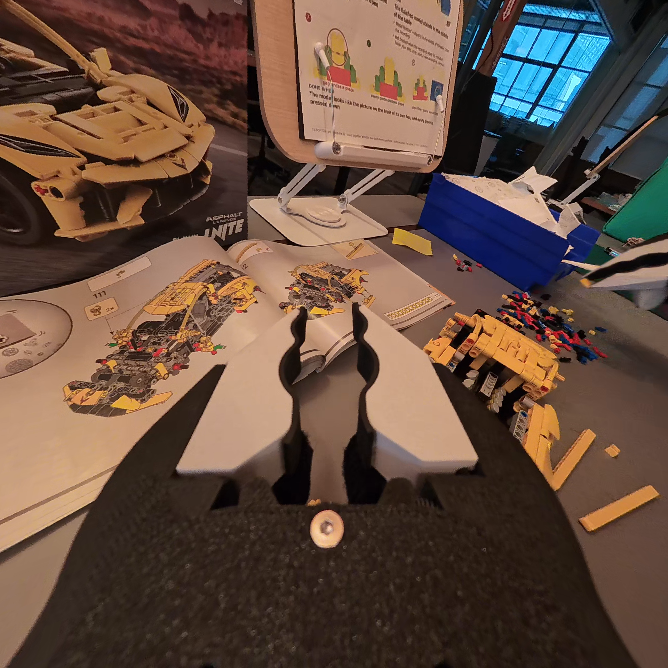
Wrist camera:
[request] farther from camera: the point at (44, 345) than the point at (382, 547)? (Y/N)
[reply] Y
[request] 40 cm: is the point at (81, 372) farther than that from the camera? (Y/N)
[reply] N
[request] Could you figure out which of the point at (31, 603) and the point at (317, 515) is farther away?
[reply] The point at (31, 603) is further away.
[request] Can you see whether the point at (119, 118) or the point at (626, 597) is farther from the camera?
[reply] the point at (119, 118)
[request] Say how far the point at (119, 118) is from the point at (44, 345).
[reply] About 18.5 cm, straight-line.
